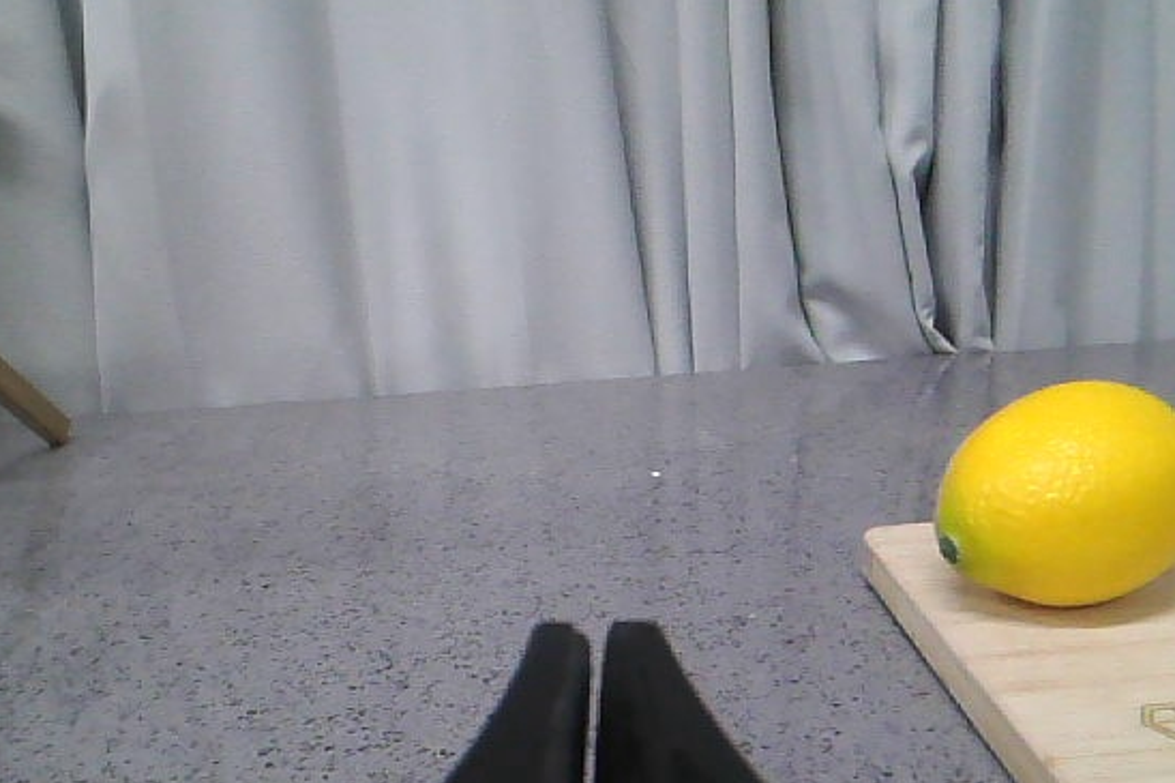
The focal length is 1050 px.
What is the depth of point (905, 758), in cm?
28.8
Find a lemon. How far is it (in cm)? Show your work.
Pixel: (1073, 492)
Edge pixels: (1075, 382), (1075, 606)
Size in pixels = 606 − 382 = 224 px
Actual size ≈ 6.8 cm
Depth = focal length × actual size / size in pixels = 1050 × 6.8 / 224 = 31.9 cm
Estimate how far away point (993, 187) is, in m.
0.705
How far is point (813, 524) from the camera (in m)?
0.450
